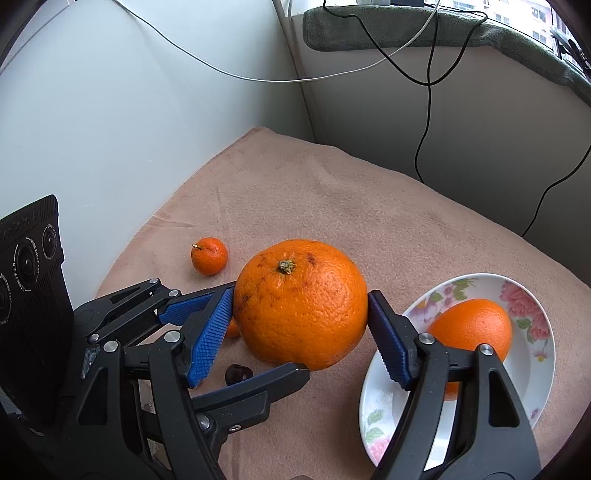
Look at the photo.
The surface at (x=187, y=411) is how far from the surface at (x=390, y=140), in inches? 16.8
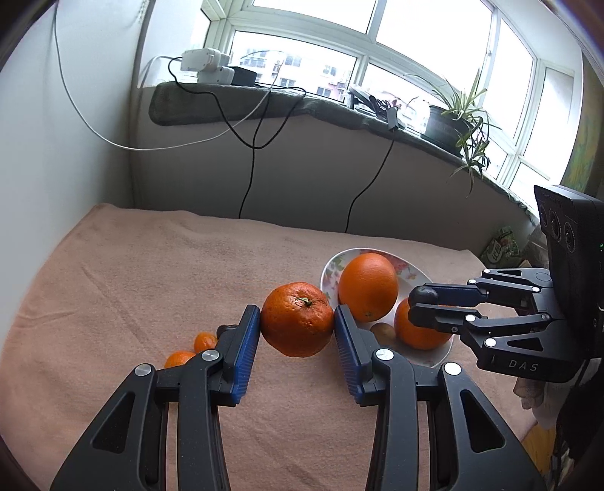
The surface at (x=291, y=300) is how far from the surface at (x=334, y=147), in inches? 15.2
